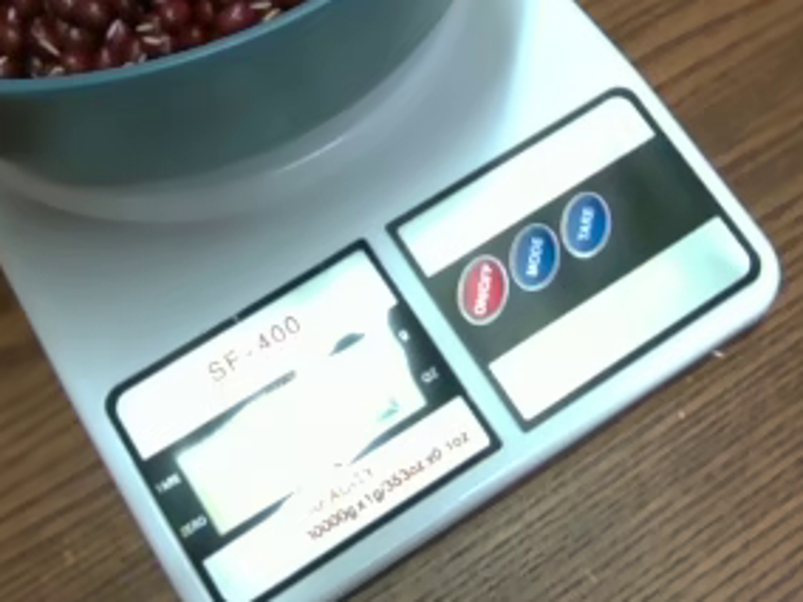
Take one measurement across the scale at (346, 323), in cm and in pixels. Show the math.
Physical size ≈ 15.2 cm
Edge pixels: (77, 411), (649, 88)
Size in pixels = √((649 - 77)² + (411 - 88)²) = 657 px
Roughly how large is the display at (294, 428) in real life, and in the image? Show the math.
Physical size ≈ 6.7 cm
Edge pixels: (164, 511), (428, 343)
Size in pixels = √((428 - 164)² + (511 - 343)²) = 313 px
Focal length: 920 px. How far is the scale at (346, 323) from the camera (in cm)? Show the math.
Depth = focal length × physical size / size in pixels = 920 × 15.2 / 657 = 21.3 cm
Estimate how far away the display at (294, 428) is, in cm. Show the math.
Depth = focal length × physical size / size in pixels = 920 × 6.7 / 313 = 19.7 cm
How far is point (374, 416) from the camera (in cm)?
19.9
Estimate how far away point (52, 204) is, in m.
0.217
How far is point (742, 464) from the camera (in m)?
0.208
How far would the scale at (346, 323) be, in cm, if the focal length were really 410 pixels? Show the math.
Depth = focal length × physical size / size in pixels = 410 × 15.2 / 657 = 9.5 cm
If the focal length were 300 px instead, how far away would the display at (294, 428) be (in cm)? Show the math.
Depth = focal length × physical size / size in pixels = 300 × 6.7 / 313 = 6.4 cm
